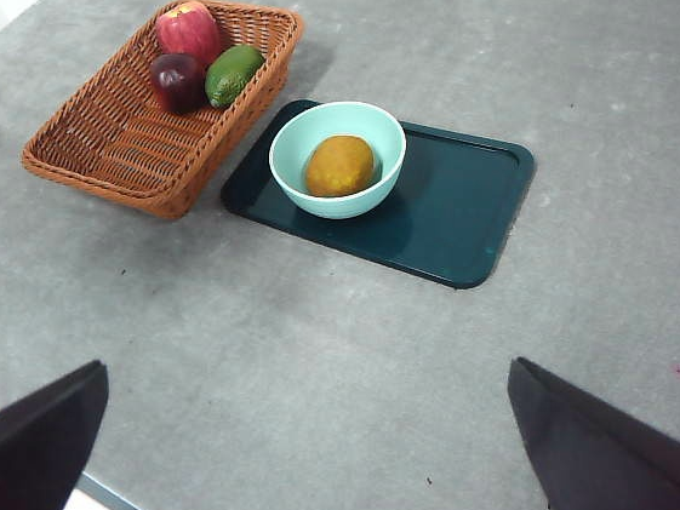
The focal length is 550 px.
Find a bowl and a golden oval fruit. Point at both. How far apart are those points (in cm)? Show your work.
Bowl: pixel (336, 204), depth: about 44.4 cm
Golden oval fruit: pixel (338, 165), depth: about 47.1 cm
Gap across the image: about 3.6 cm
Depth gap = 47.1 - 44.4 = 2.7 cm
Straight-line distance = sqrt(gap across the image^2 + depth gap^2) = sqrt(3.6^2 + 2.7^2) = 4.5 cm
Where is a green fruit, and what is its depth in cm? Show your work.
Location: (232, 74)
Edges: (209, 101), (251, 45)
Size in the image = sqrt((251 - 209)^2 + (101 - 45)^2) = 70 px
Physical size: about 7.5 cm
Distance from the camera = focal length * physical size / size in the image = 550 * 7.5 / 70 = 58.9 cm
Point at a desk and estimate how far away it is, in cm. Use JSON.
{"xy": [310, 356], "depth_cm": 42.7}
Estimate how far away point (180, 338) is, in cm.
45.5
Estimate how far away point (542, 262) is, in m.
0.442
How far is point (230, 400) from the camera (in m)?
0.416
